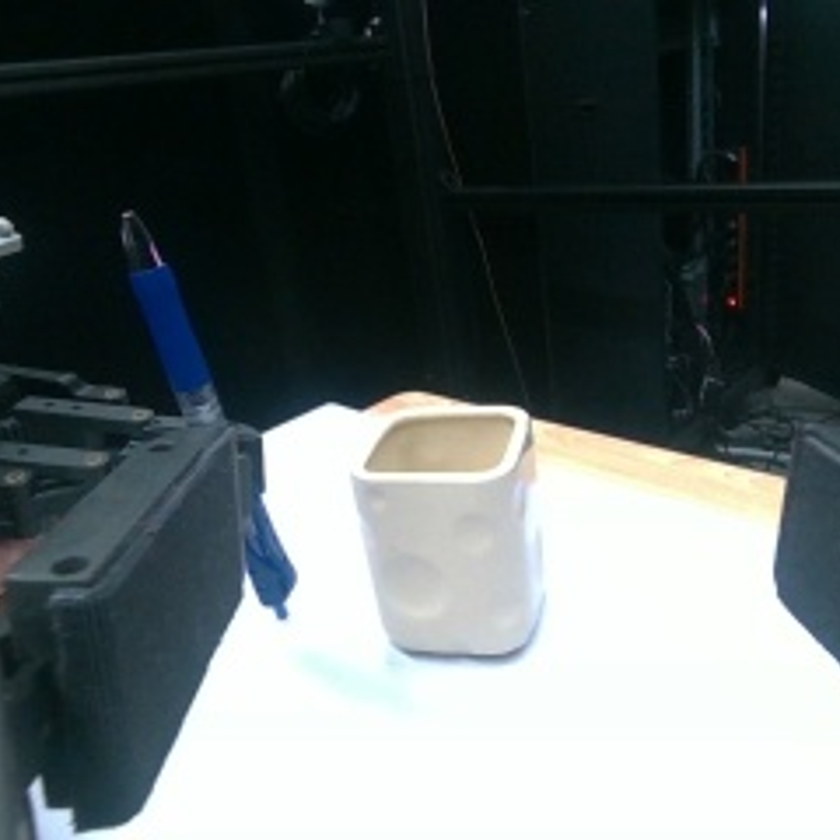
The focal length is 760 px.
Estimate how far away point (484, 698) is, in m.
0.363
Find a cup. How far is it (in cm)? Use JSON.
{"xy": [453, 526], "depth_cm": 34.9}
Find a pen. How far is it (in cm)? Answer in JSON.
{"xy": [176, 348], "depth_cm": 23.0}
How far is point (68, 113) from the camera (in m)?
1.119
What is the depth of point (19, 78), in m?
0.952
